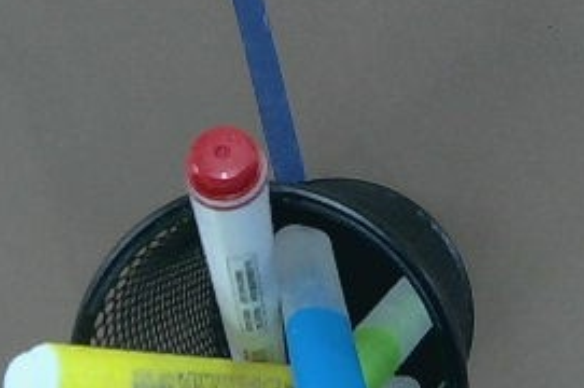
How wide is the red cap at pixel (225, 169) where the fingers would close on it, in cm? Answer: About 1.5 cm
